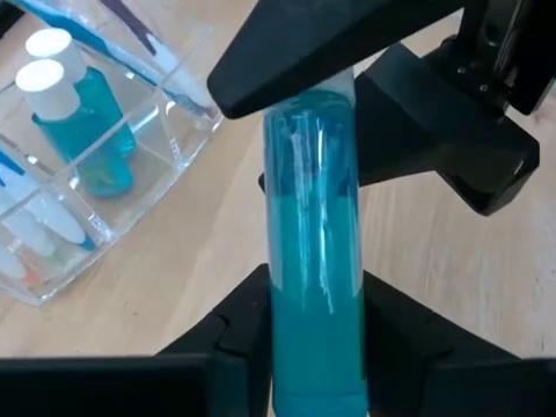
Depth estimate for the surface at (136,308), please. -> The depth is 22.2 centimeters.
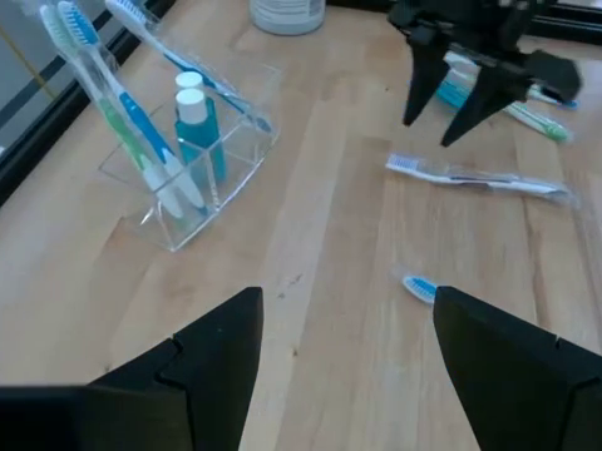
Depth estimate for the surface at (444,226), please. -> The depth is 38.0 centimeters.
